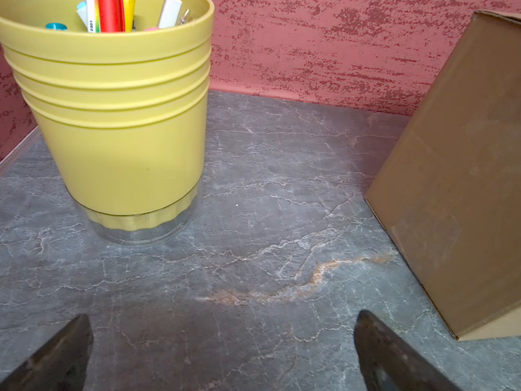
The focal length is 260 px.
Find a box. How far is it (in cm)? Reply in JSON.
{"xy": [484, 191], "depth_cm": 16.5}
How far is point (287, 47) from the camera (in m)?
0.395
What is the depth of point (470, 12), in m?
0.343
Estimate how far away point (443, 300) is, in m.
0.195
